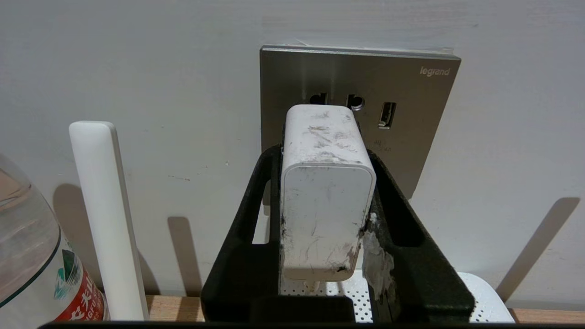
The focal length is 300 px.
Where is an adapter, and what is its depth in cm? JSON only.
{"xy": [327, 192], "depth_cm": 9.8}
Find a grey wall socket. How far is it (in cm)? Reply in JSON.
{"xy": [402, 136], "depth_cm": 14.7}
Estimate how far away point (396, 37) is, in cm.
13.1
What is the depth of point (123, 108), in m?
0.152
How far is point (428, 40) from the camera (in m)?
0.131
